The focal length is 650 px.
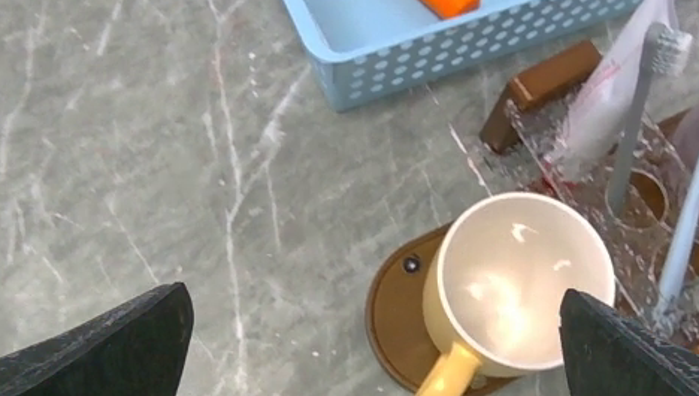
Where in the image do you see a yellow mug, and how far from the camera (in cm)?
(516, 289), 36.3 cm

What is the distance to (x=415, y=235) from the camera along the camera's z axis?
0.420m

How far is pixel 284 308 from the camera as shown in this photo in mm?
401

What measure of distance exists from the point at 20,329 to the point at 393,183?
9.60 inches

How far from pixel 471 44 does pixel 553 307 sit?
0.185 metres

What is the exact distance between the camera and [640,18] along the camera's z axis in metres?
0.282

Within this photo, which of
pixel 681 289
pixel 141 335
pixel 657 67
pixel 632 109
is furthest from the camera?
pixel 681 289

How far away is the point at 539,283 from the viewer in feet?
1.115

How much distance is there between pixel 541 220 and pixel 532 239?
18 mm

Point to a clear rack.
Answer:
(642, 238)

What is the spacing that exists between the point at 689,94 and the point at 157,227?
15.28 inches

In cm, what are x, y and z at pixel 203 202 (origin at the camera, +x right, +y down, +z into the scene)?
(-9.2, 0.3, 42.3)

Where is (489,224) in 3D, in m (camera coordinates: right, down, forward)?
(0.068, 0.013, 0.309)

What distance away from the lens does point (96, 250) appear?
0.410m

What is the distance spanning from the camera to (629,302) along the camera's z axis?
32.7cm

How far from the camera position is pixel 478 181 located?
43.4 cm

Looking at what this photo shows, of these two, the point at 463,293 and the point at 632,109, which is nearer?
the point at 632,109

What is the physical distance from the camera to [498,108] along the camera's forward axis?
0.381 m

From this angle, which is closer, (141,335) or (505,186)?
(141,335)
